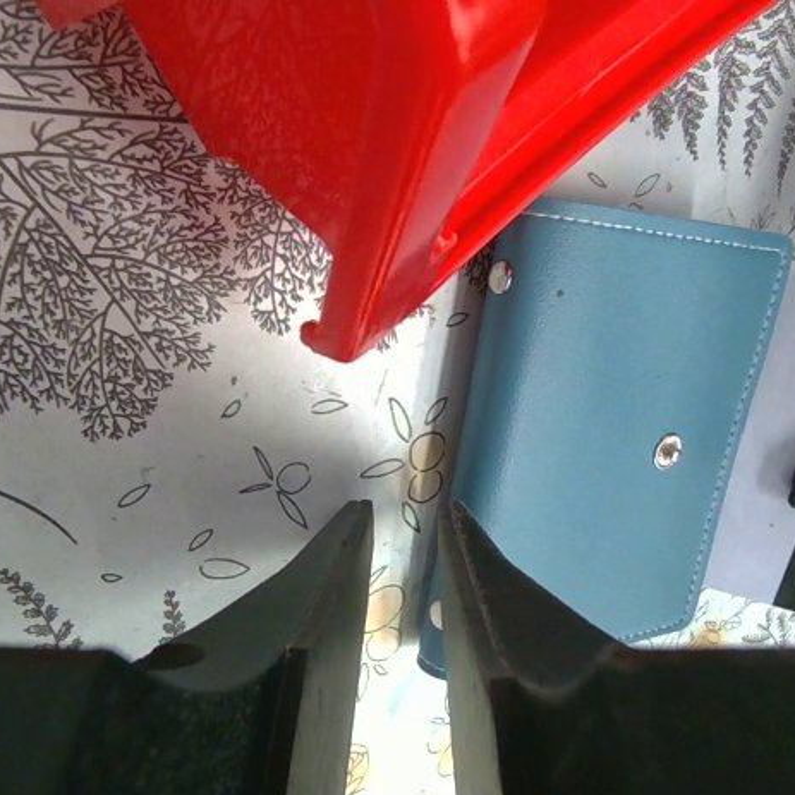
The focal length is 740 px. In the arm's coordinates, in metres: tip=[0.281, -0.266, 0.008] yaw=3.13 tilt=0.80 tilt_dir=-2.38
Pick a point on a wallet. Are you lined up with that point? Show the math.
Wallet: at (631, 318)
Spot straight below the gripper: (383, 499)
Error right in the image ≈ 0.049 m
Error up in the image ≈ 0.036 m
Image right, in the arm's axes = (cos(yaw), sin(yaw)) = (cos(3.13), sin(3.13)) = (-1.000, 0.012)
Image up, in the arm's axes = (-sin(yaw), cos(yaw)) = (-0.012, -1.000)
Move = error right * image right + error up * image up = 0.049 * (-1.000, 0.012) + 0.036 * (-0.012, -1.000) = (-0.049, -0.035) m
New position = tip + move = (0.281, -0.266) + (-0.049, -0.035) = (0.232, -0.301) m
Length of the move = sqrt((-0.049)^2 + (-0.035)^2) = 0.060 m
Lined up (within 0.02 m)? 0.060 >= 0.02, so no
